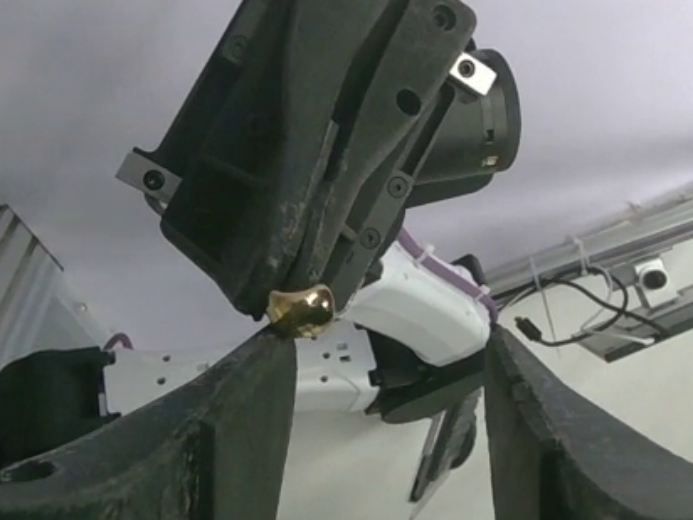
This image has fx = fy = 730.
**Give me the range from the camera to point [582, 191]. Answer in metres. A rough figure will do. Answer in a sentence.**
In this image, the depth of point [582, 191] is roughly 0.81 metres.

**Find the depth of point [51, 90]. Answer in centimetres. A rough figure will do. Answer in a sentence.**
Point [51, 90] sits 69 centimetres from the camera.

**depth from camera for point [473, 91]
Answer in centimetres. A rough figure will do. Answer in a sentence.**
Point [473, 91] lies at roughly 23 centimetres from the camera.

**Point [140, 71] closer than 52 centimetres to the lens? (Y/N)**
N

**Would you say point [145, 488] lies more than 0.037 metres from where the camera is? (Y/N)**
Y

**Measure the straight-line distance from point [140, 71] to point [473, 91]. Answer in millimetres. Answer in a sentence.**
Measured in 3D, the distance from point [140, 71] to point [473, 91] is 516 millimetres.

